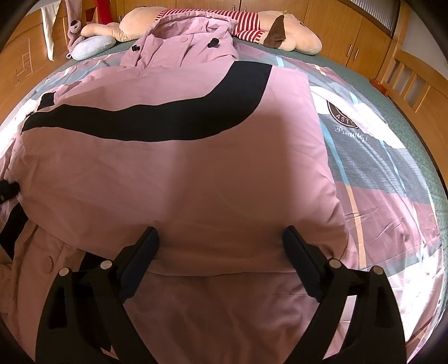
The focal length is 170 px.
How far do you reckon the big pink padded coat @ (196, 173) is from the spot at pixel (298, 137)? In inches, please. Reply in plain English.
Going straight from the big pink padded coat @ (196, 173) to the spot at pixel (298, 137) covers 3.9 in.

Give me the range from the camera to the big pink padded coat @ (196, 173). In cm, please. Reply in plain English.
From where the picture was taken, the big pink padded coat @ (196, 173) is about 12.9 cm away.

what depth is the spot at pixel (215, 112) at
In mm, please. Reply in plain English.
The distance between the lens and the spot at pixel (215, 112) is 155 mm.

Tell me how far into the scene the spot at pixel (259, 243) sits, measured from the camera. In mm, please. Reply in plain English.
The distance from the camera to the spot at pixel (259, 243) is 110 mm.

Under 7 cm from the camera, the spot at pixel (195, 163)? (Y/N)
N

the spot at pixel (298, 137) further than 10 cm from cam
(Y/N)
Y

